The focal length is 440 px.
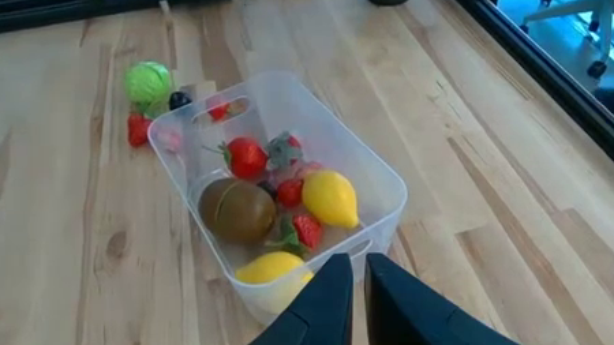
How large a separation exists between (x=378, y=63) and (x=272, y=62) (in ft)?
0.44

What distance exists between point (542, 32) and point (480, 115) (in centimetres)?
198.5

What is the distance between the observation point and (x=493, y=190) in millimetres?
411

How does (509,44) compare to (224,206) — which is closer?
(224,206)

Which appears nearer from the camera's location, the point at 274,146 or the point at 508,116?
the point at 274,146

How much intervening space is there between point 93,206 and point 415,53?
1.355 feet

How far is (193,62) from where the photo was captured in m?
0.59

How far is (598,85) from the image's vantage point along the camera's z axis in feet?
6.01

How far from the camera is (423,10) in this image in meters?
0.64

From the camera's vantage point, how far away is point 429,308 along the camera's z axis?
0.07 meters

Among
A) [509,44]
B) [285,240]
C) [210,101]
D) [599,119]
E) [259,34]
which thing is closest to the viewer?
[285,240]

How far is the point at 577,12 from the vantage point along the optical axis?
2045 mm

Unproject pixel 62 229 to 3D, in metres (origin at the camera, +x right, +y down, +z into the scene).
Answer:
(-0.226, 0.053, 0.413)

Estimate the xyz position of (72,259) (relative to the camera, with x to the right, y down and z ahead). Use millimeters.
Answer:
(-204, 77, 390)

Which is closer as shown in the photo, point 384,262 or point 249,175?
point 384,262

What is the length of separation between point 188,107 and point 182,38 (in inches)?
11.11

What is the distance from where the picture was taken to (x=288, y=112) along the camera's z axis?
435 mm

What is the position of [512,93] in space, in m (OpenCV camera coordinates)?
(0.235, -0.090, 0.505)

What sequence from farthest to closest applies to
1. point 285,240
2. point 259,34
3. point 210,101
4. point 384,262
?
point 259,34 > point 210,101 > point 285,240 > point 384,262

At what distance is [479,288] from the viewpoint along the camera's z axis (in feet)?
1.13

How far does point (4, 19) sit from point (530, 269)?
29.95 inches

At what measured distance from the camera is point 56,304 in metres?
0.36

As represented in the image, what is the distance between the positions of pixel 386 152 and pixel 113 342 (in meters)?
0.30
